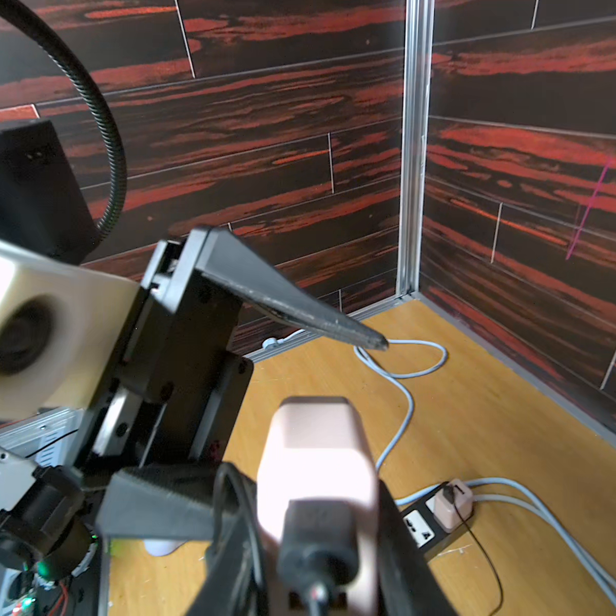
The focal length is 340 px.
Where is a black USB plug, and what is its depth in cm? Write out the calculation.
Location: (318, 543)
Endpoints: (278, 557), (359, 558)
Apparent size = √((359 - 278)² + (558 - 557)²) = 81 px
Actual size ≈ 1.4 cm
Distance from the camera = focal length × actual size / apparent size = 340 × 1.4 / 81 = 5.9 cm
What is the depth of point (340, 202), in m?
0.743
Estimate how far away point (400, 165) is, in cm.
76.3
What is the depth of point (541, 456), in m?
0.505
